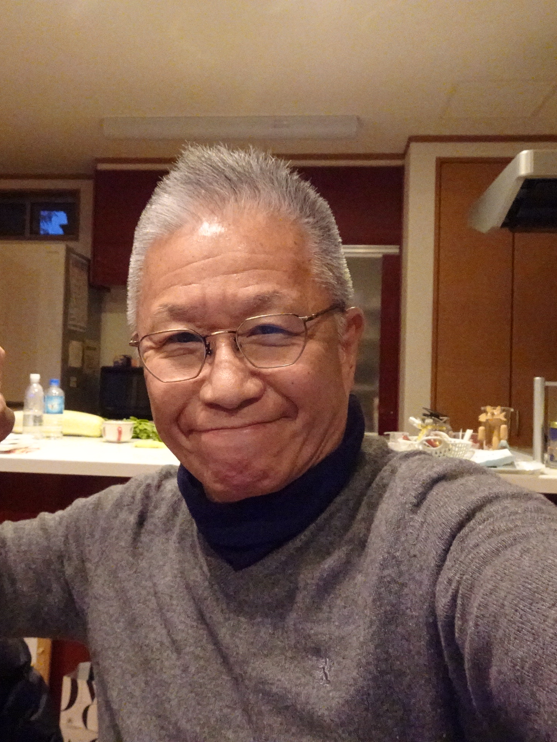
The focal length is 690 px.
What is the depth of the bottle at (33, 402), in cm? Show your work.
Endpoints: (36, 373), (33, 437)
Physical size: about 22.0 cm
Size in pixels = sqrt((36 - 33)^2 + (437 - 373)^2) = 64 px
Depth = focal length * physical size / size in pixels = 690 * 22.0 / 64 = 237.2 cm
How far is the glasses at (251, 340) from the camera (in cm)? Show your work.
Endpoints: (138, 338), (343, 309)
Physical size: about 16.3 cm
Size in pixels = sqrt((343 - 138)^2 + (338 - 309)^2) = 207 px
Depth = focal length * physical size / size in pixels = 690 * 16.3 / 207 = 54.3 cm
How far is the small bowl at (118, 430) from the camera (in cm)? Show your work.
Endpoints: (102, 431), (133, 431)
Physical size: about 10.2 cm
Size in pixels = 133 - 102 = 31 px
Depth = focal length * physical size / size in pixels = 690 * 10.2 / 31 = 227.0 cm
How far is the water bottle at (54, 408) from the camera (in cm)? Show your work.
Endpoints: (55, 378), (52, 437)
Physical size: about 20.4 cm
Size in pixels = sqrt((55 - 52)^2 + (437 - 378)^2) = 59 px
Depth = focal length * physical size / size in pixels = 690 * 20.4 / 59 = 238.6 cm
